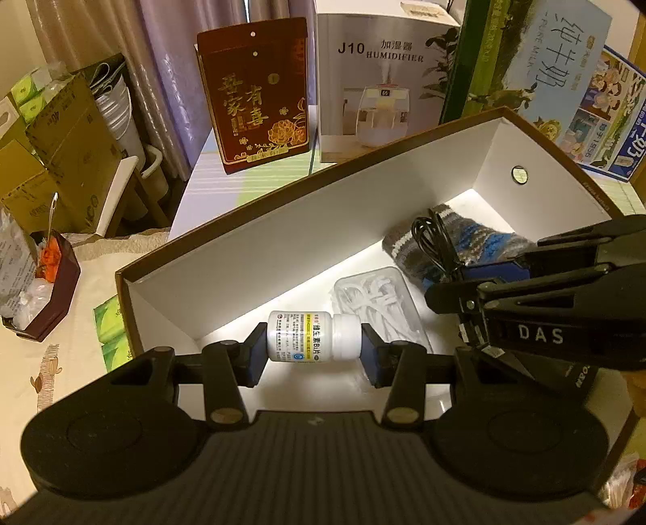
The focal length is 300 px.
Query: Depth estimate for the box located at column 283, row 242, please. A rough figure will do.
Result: 0.20 m
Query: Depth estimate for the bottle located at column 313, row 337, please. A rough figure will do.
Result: 0.14 m
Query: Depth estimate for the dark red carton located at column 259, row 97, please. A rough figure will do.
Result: 0.27 m
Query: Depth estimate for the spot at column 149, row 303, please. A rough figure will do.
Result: 0.16 m
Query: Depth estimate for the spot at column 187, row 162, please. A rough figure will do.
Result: 1.37 m
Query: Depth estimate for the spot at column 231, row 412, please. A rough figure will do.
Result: 0.06 m
